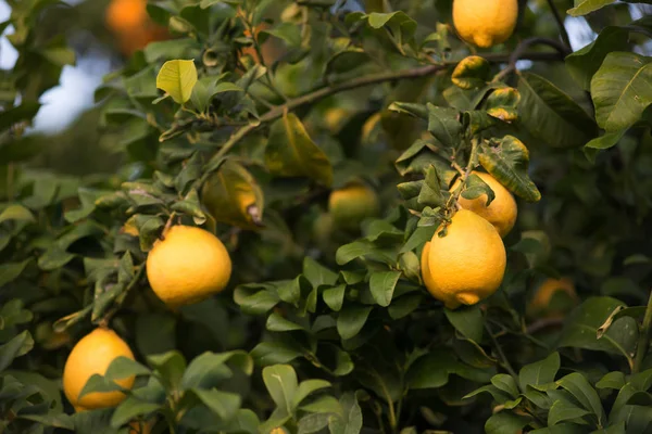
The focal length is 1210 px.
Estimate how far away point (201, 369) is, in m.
0.881
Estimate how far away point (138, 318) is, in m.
1.193
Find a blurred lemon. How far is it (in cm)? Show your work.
Location: (91, 365)
Edge pixels: (78, 410), (108, 329)
Apparent span = √((108 − 78)² + (410 − 329)²) = 86 px
Real span ≈ 7.4 cm
Distance from the camera = focal length × real span ÷ apparent span = 1210 × 7.4 ÷ 86 = 104.1 cm
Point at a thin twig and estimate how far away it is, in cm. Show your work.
Location: (354, 86)
Edge pixels: (208, 164), (553, 53)
Apparent span = √((553 − 208)² + (164 − 53)²) = 362 px
Real span ≈ 35.1 cm
Distance from the camera = focal length × real span ÷ apparent span = 1210 × 35.1 ÷ 362 = 117.3 cm
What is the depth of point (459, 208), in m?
0.968
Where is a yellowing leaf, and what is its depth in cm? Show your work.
Location: (296, 152)
Edge pixels: (272, 128), (329, 184)
Apparent span = √((329 − 272)² + (184 − 128)²) = 80 px
Real span ≈ 7.7 cm
Distance from the camera = focal length × real span ÷ apparent span = 1210 × 7.7 ÷ 80 = 116.5 cm
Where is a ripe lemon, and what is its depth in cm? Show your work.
Location: (465, 260)
Edge pixels: (449, 308), (480, 217)
Apparent span = √((480 − 449)² + (308 − 217)²) = 96 px
Real span ≈ 7.6 cm
Distance from the camera = focal length × real span ÷ apparent span = 1210 × 7.6 ÷ 96 = 95.8 cm
